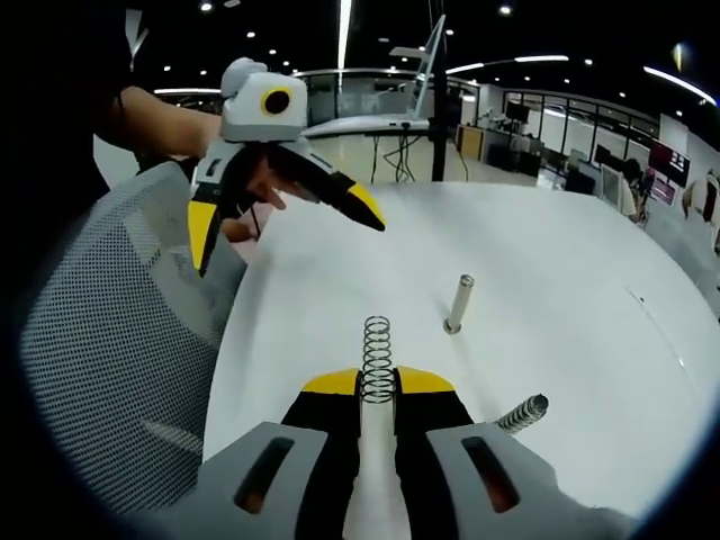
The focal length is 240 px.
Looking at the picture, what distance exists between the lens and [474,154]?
429.8 cm

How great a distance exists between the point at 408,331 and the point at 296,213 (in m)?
0.321

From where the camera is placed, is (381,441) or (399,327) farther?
(399,327)

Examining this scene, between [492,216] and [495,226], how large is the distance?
0.045 m

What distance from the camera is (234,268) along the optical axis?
268mm

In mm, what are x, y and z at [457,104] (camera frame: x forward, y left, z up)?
(4691, -2206, 4067)

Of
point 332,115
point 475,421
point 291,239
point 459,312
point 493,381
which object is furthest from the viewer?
point 332,115

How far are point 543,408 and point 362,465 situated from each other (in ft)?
0.377

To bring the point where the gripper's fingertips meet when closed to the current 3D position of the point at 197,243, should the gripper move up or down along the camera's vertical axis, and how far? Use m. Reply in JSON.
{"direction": "up", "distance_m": 0.075}

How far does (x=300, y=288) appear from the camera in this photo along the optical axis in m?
0.255

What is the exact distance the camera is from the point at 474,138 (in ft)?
13.560

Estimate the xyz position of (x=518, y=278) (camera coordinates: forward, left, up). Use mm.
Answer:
(263, -190, -16)

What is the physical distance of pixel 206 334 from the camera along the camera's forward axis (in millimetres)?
192

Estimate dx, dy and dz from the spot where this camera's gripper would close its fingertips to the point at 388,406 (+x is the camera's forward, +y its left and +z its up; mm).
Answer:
(25, -10, -40)

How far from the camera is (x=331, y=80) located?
4177 millimetres

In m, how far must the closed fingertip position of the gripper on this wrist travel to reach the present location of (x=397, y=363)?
0.060

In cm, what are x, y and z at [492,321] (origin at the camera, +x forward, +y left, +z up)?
(21.1, -12.2, -5.5)

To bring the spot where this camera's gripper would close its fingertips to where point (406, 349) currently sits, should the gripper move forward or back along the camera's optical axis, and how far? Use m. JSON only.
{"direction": "forward", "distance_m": 0.066}

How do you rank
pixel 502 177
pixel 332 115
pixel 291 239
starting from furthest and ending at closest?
pixel 332 115 > pixel 502 177 > pixel 291 239

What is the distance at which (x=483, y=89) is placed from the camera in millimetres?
4381

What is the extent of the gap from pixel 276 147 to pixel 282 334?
178mm

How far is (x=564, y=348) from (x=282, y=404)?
26.4 cm

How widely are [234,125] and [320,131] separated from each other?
349 mm

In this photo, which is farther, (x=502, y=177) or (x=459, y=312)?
(x=502, y=177)

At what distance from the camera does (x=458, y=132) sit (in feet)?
14.916

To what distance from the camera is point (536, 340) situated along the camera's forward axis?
0.607ft

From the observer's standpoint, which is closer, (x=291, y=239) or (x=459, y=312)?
(x=459, y=312)
